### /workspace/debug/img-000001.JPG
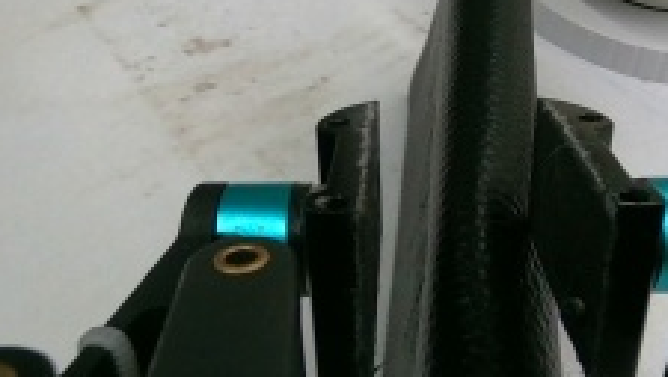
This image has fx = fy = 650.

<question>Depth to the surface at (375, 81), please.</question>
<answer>0.274 m from the camera.</answer>
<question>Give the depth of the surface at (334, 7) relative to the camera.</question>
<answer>0.315 m or so.</answer>
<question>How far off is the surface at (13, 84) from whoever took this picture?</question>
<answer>I'd estimate 0.297 m.</answer>
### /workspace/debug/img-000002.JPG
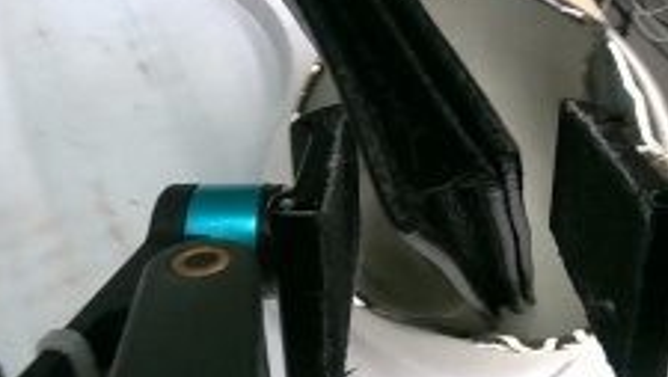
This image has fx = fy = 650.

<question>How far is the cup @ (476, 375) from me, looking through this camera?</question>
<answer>I'd say 0.201 m.</answer>
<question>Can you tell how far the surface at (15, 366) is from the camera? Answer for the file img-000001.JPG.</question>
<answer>Depth: 0.061 m.</answer>
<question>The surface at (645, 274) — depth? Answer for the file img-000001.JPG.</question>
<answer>0.079 m, roughly.</answer>
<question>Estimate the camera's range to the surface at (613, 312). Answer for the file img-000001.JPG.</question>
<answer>About 0.081 m.</answer>
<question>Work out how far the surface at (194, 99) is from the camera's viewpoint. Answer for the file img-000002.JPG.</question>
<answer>I'd say 0.284 m.</answer>
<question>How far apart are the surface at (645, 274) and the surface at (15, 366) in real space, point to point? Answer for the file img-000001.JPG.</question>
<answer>Best guess: 0.071 m.</answer>
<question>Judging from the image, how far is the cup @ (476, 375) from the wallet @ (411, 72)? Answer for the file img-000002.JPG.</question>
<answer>My estimate is 0.127 m.</answer>
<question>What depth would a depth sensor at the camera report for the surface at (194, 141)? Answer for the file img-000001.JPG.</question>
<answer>That's 0.261 m.</answer>
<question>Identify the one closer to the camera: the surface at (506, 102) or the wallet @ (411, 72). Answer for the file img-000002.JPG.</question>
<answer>The wallet @ (411, 72) sits closer.</answer>
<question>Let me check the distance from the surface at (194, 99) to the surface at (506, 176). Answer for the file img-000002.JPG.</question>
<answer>0.195 m</answer>
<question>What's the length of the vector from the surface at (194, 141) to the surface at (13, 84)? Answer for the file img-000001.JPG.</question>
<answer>I get 0.096 m.</answer>
